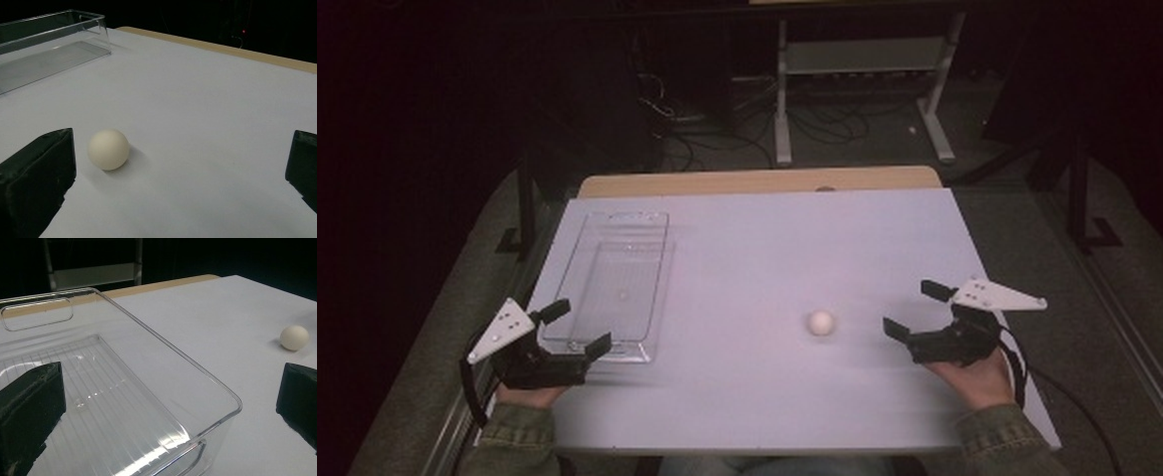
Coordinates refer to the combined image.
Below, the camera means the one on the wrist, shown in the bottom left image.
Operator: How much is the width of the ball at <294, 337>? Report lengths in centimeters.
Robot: roughly 4.3 cm
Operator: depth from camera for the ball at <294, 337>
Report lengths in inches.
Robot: roughly 13.5 in
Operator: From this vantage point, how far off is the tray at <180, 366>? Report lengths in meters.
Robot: roughly 0.203 m
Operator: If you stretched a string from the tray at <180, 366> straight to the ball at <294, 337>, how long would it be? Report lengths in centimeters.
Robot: roughly 24.6 cm
